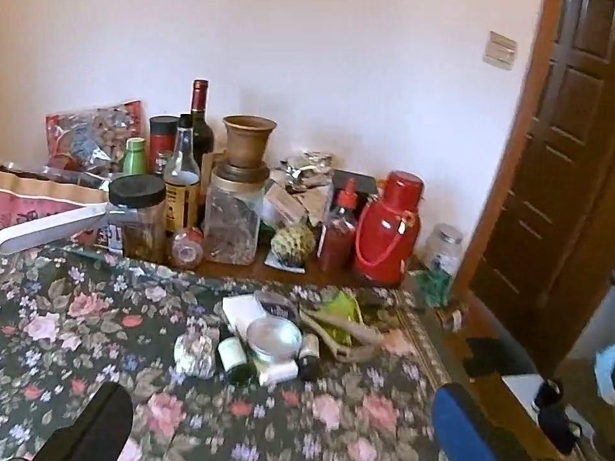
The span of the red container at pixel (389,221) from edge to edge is 102mm.
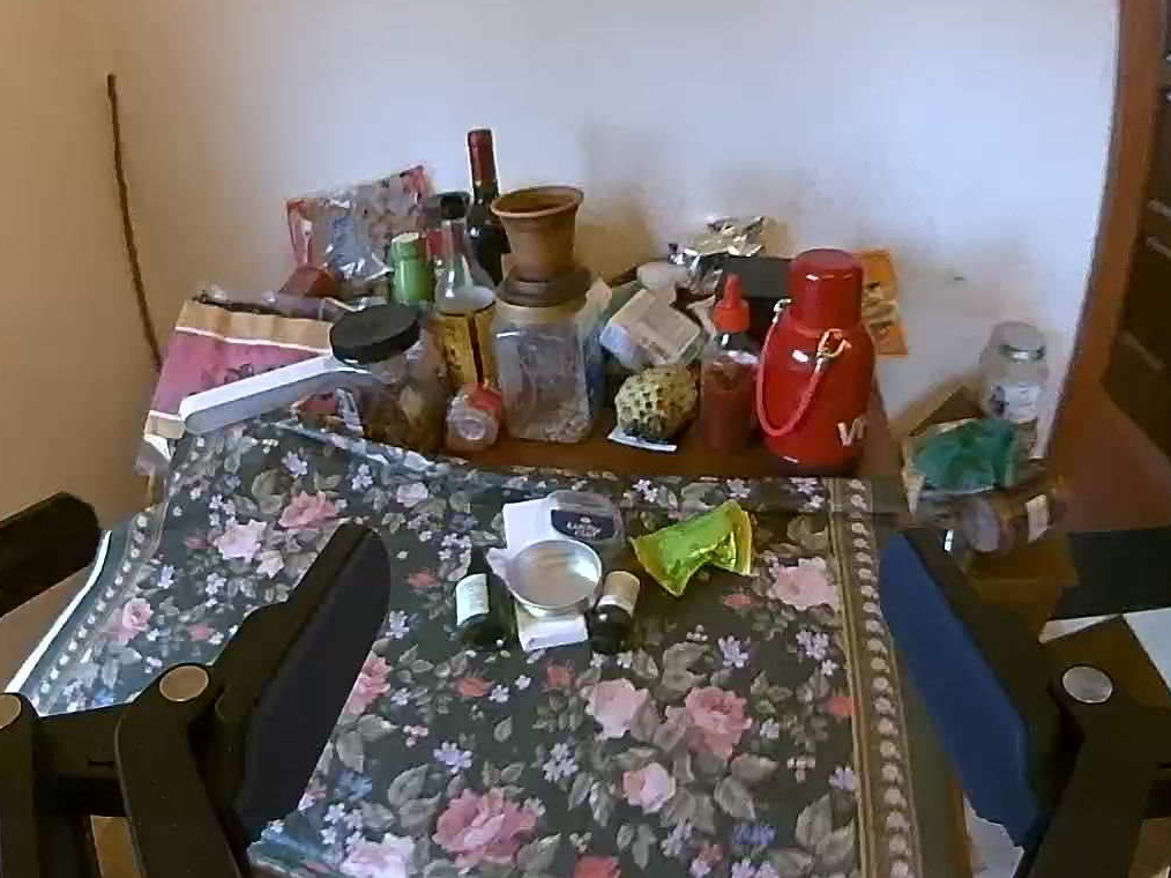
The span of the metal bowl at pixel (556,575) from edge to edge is 71mm.
